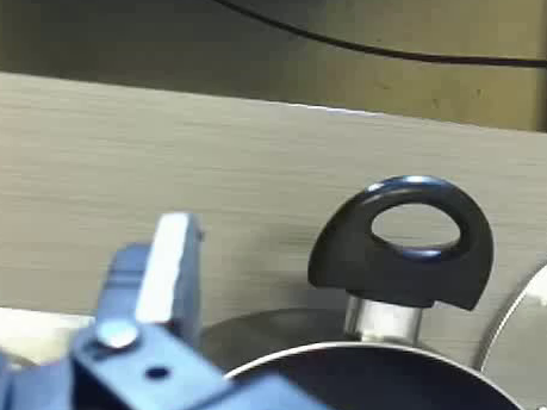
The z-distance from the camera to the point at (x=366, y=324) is 16 inches.
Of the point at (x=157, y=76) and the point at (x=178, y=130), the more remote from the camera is the point at (x=157, y=76).
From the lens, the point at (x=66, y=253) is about 18 inches away.
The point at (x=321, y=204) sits 19 inches from the camera.
